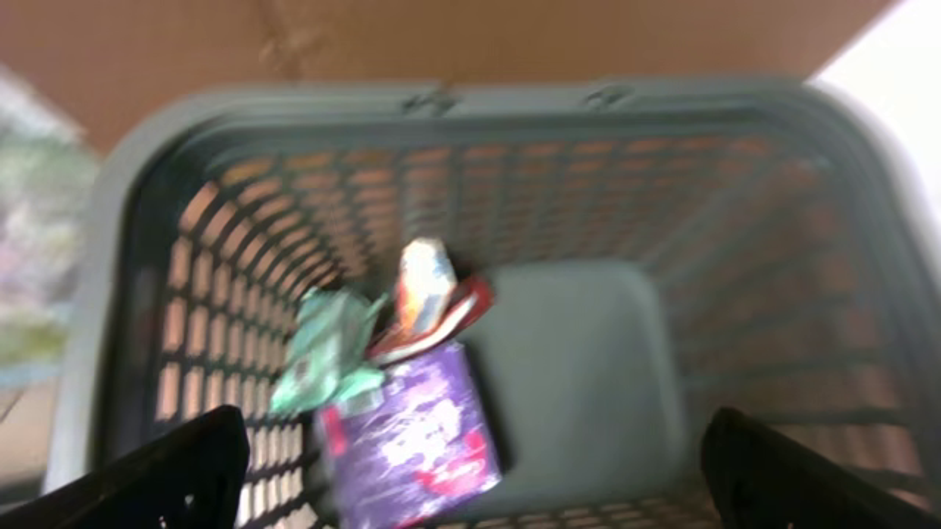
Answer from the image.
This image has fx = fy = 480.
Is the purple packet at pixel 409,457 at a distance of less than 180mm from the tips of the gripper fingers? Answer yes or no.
No

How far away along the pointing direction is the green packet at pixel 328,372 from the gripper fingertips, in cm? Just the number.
22

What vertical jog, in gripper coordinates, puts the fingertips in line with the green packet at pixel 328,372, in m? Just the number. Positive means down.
0.16

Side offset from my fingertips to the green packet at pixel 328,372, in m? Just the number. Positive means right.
-0.11

